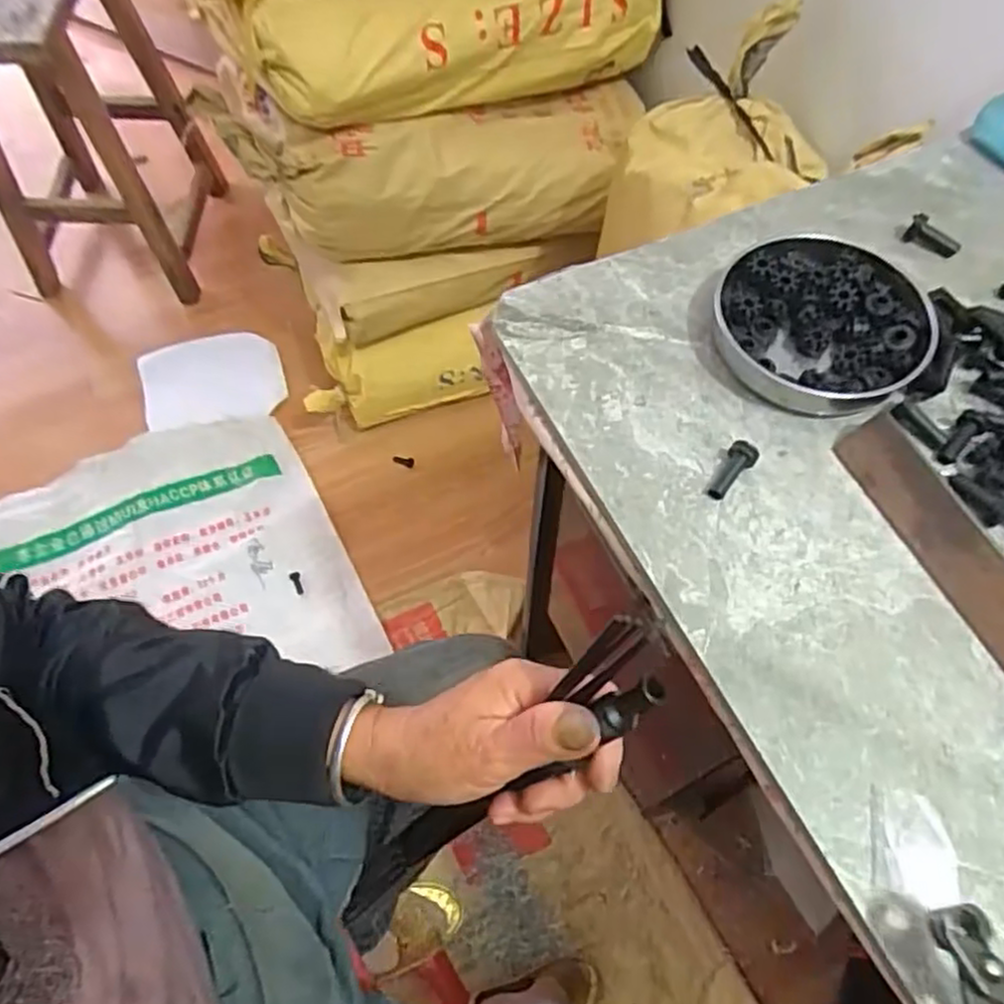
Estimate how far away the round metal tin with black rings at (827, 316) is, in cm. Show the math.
Edge pixels: (712, 326), (939, 326)
Actual size ≈ 15.2 cm
Size in the image = 939 − 712 = 227 px
Focal length ≈ 730 px
Distance from the camera = focal length × actual size / size in the image = 730 × 15.2 / 227 = 48.9 cm
